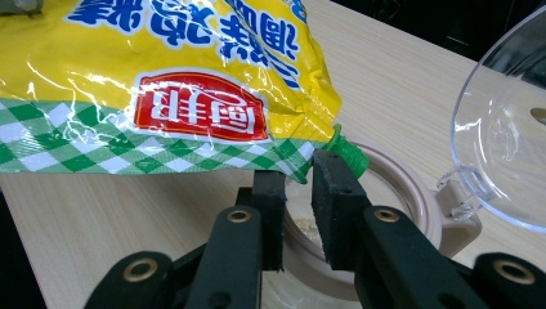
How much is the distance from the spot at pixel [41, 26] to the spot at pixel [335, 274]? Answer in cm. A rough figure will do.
13
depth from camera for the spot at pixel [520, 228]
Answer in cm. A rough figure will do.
24
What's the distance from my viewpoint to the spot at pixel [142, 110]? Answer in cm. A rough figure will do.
9
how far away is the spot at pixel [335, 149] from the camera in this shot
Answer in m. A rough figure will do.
0.10
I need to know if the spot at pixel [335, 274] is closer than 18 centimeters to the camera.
Yes
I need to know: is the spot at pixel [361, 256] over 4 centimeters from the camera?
Yes
